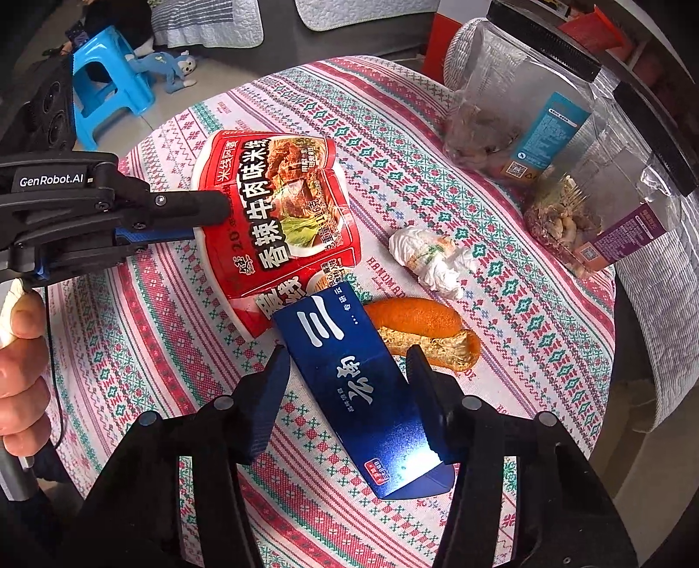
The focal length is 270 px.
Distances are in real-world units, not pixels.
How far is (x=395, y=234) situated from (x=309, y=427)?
14.1 cm

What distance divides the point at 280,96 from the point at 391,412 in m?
0.326

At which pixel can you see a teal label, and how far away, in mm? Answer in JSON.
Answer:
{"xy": [552, 133], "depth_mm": 132}

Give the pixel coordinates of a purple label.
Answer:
(631, 236)

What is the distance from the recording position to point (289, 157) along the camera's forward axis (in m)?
0.140

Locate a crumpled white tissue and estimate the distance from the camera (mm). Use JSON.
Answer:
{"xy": [432, 257], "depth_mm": 160}

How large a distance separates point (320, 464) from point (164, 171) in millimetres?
305

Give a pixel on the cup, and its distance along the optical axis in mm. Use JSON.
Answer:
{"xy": [280, 209], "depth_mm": 138}

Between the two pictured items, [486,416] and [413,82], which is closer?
[486,416]

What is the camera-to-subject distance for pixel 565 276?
18.4 centimetres

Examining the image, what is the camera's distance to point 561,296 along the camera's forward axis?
0.175 metres

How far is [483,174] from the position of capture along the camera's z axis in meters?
0.208

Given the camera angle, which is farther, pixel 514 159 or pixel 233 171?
pixel 514 159

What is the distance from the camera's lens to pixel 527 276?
0.588 ft

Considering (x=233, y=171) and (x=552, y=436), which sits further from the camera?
(x=233, y=171)

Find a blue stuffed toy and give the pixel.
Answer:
(168,67)

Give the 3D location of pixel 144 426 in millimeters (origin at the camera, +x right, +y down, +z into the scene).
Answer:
(-62, 43, 55)

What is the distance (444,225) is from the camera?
191 mm

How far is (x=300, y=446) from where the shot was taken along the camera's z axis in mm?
151

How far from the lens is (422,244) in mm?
163

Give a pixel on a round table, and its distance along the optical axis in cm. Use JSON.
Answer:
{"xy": [563, 363], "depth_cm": 15.9}

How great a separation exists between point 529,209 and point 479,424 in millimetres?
208

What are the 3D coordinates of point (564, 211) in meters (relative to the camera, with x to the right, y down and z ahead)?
(0.174, -0.060, 0.161)
